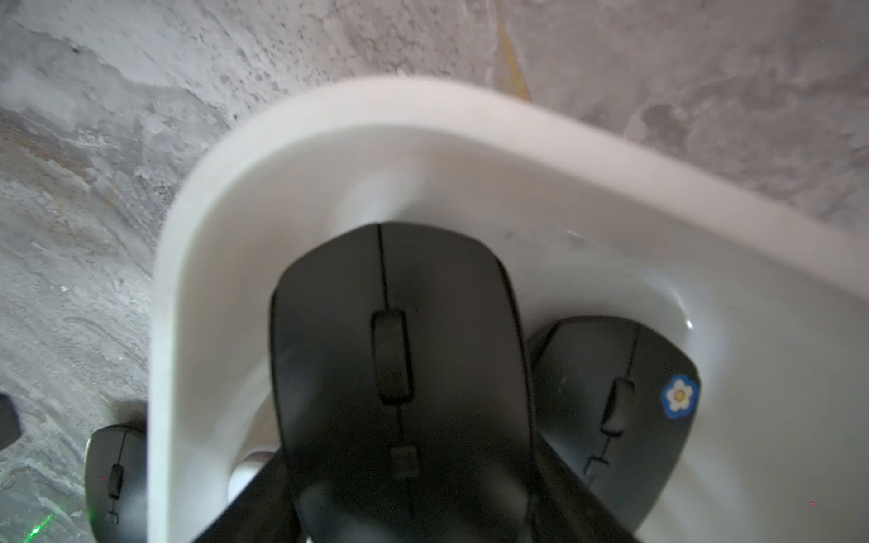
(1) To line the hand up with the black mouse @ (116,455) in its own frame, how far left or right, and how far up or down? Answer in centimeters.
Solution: left: 16.0 centimeters / down: 6.7 centimeters
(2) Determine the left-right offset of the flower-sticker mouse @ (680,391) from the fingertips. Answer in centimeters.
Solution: right: 8.2 centimeters
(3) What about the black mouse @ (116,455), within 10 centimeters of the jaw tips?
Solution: no
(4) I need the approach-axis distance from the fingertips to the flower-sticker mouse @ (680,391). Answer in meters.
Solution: 0.007 meters
